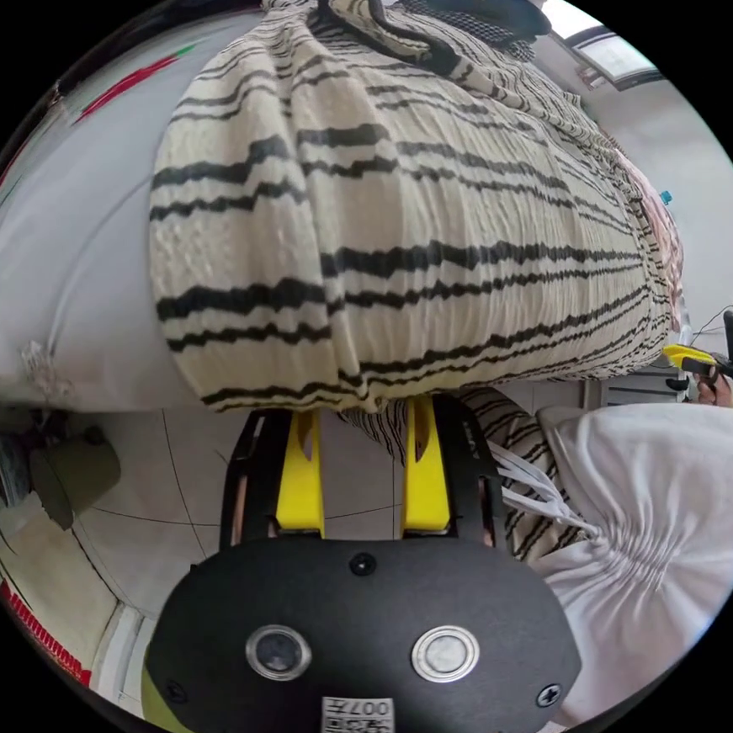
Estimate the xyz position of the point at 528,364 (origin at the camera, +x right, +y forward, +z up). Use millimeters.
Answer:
(64, 81, 1)

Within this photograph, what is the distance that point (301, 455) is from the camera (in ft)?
0.252

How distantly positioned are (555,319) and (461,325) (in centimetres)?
4.4

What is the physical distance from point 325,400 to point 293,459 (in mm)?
28

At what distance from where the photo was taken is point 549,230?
0.183 feet

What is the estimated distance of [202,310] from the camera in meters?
0.041

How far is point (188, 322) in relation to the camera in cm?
4.1

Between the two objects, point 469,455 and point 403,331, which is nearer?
point 403,331

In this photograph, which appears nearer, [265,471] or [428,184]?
[428,184]

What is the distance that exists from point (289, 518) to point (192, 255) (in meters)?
0.071

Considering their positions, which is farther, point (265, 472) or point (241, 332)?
point (265, 472)

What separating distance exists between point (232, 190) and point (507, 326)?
0.077m

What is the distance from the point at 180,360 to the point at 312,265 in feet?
0.122

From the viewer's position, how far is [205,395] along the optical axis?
54mm

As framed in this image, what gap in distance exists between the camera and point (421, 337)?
0.188 feet

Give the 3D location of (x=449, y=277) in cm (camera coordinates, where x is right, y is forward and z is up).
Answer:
(1.9, 5.1, 2.1)

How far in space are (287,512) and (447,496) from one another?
5.0 centimetres

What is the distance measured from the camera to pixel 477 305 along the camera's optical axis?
0.056m

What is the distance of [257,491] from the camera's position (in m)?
0.065

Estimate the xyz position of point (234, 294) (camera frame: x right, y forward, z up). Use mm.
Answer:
(-26, 42, 14)

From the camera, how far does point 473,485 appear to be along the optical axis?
2.65 inches
